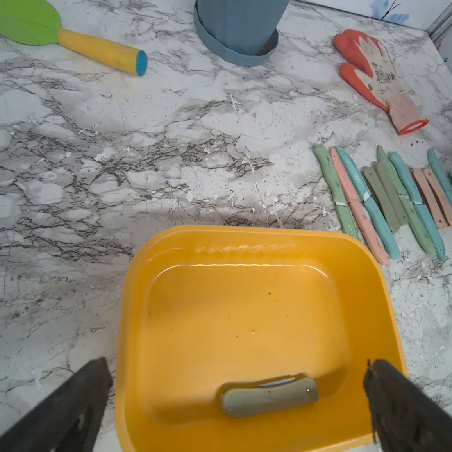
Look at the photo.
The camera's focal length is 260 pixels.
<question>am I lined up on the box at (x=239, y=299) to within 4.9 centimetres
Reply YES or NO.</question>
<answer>NO</answer>
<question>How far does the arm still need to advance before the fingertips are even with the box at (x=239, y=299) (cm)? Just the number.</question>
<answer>14.8</answer>
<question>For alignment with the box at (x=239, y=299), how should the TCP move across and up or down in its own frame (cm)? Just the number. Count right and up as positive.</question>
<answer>(0.8, -10.3)</answer>
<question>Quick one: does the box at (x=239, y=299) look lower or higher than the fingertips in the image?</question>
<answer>higher</answer>
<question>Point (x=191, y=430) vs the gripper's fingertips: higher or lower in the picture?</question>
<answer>lower</answer>
